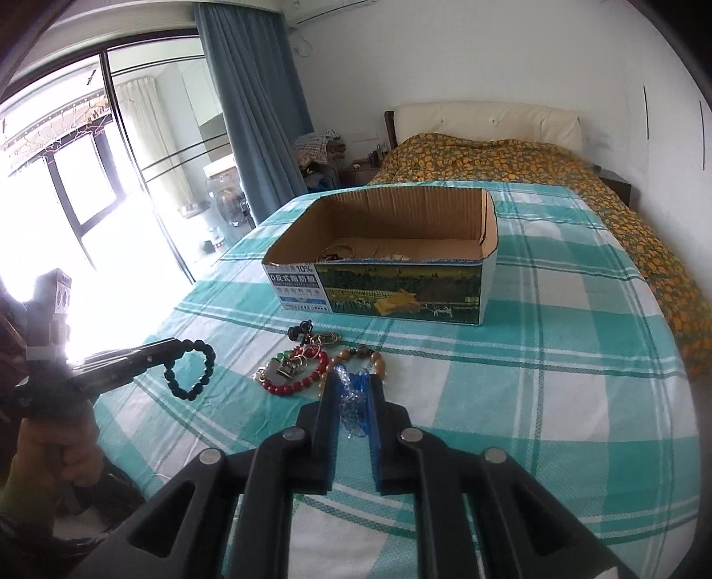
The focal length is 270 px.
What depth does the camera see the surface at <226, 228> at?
Roughly 263.9 cm from the viewpoint.
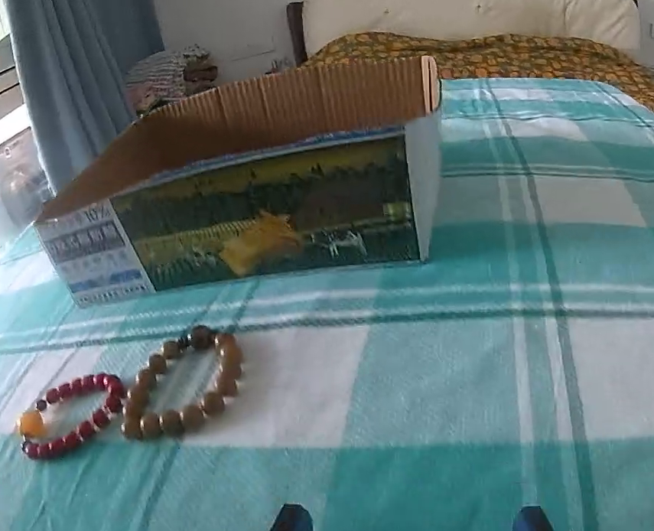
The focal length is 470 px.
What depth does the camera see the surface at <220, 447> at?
Roughly 19.5 cm from the viewpoint.
